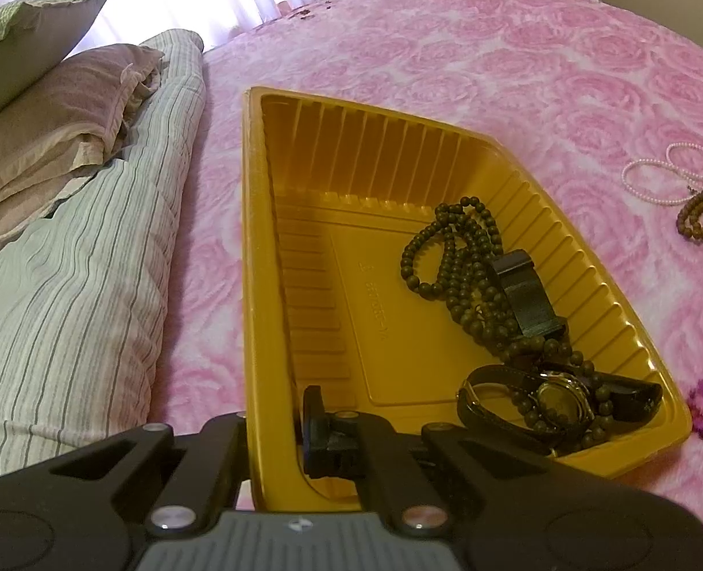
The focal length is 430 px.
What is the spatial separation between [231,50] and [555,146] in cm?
95.5

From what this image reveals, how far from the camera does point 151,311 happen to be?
31.9 cm

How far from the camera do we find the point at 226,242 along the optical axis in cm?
41.4

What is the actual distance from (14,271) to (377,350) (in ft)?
1.31

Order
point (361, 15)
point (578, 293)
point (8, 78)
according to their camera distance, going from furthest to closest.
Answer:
point (361, 15)
point (8, 78)
point (578, 293)

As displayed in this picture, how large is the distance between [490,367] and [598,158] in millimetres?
255

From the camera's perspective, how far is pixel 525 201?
0.28 m

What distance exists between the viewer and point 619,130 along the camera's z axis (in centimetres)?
35.2

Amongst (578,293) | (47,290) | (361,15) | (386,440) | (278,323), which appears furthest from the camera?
(361,15)

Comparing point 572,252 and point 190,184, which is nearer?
point 572,252

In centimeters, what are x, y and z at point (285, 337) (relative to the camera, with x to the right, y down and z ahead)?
(-2.1, 1.6, 13.2)

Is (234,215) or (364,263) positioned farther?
(234,215)

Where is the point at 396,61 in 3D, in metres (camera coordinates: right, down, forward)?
(0.079, -0.352, 0.610)

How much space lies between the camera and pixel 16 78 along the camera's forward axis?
0.38 meters

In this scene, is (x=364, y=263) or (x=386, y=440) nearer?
(x=386, y=440)

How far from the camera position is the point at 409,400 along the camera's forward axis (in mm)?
202

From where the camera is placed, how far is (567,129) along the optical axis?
0.38 meters

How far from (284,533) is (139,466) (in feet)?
0.10

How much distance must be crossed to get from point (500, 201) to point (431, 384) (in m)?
0.16

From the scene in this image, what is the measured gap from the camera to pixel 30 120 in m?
0.40

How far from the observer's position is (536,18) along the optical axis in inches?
23.17

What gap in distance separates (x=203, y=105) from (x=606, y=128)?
625mm

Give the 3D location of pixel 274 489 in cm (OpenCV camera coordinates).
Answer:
(-1.8, 5.0, 9.6)
